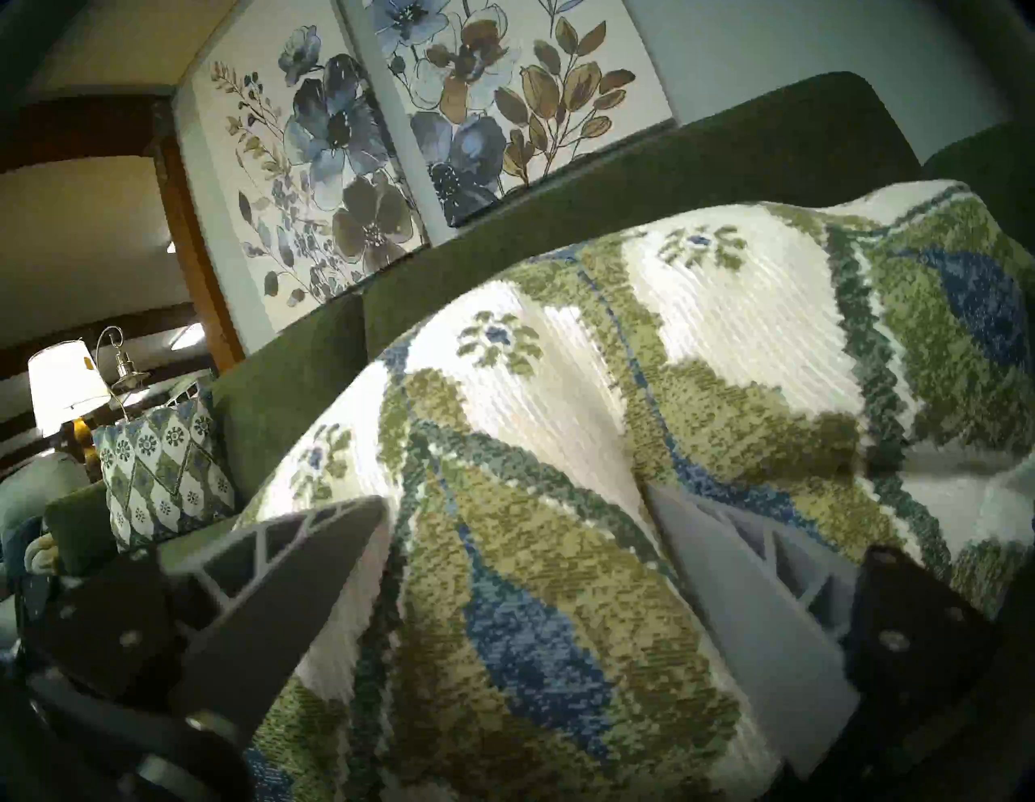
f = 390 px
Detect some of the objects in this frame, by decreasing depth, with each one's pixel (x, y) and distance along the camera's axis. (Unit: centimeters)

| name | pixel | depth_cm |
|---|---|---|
| floral canvas painting | [318, 199] | 118.6 |
| floral canvas painting | [499, 97] | 87.8 |
| green sofa | [829, 139] | 41.6 |

